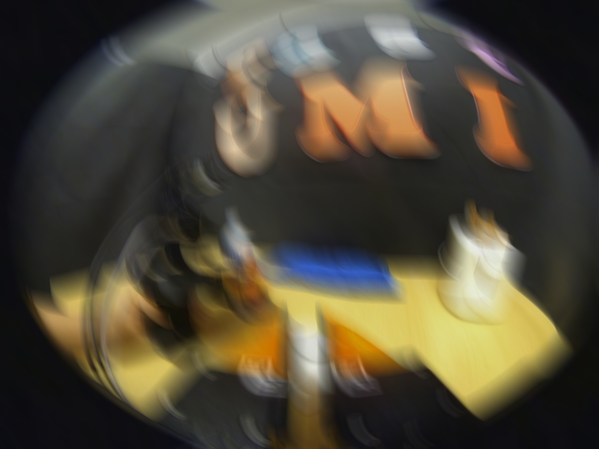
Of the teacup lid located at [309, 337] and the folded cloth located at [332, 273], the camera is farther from the folded cloth.
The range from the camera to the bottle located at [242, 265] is 12.5 inches.
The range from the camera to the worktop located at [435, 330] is 8.9 inches.
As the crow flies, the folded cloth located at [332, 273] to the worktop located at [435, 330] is 11.6 inches.
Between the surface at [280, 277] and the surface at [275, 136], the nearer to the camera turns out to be the surface at [280, 277].
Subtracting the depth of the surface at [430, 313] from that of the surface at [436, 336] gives -2.6 inches.
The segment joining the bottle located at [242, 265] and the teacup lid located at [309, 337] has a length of 9.0 inches.
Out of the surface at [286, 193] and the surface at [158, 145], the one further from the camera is the surface at [158, 145].
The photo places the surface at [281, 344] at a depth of 4.0 inches.
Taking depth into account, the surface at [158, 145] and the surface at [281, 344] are 44.0 inches apart.
